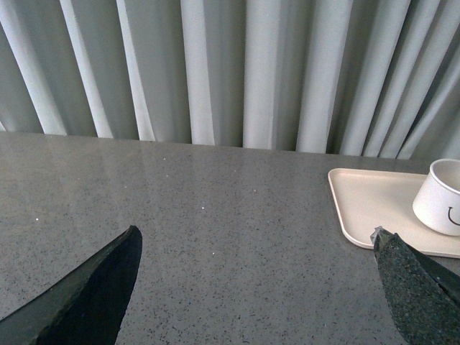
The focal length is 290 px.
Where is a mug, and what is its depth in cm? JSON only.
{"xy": [436, 201], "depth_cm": 41.1}
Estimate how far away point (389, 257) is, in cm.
8.9
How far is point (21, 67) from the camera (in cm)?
65.3
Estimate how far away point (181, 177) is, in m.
0.579
